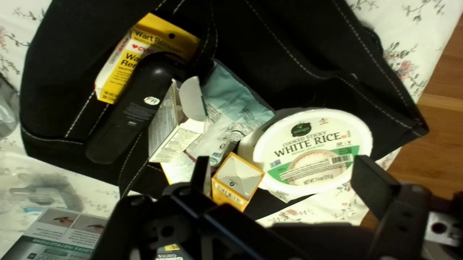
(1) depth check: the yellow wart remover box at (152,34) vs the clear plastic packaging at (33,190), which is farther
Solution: The clear plastic packaging.
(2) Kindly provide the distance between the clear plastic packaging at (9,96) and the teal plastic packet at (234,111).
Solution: 41 cm.
